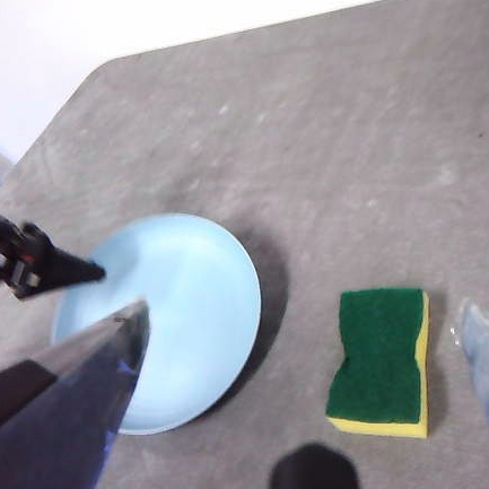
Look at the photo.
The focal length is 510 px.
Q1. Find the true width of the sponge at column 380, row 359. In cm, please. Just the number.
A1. 6.1

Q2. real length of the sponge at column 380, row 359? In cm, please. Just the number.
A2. 10.4

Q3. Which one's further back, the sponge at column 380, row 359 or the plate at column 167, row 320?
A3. plate

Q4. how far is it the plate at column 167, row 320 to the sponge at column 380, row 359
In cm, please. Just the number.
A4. 24.3

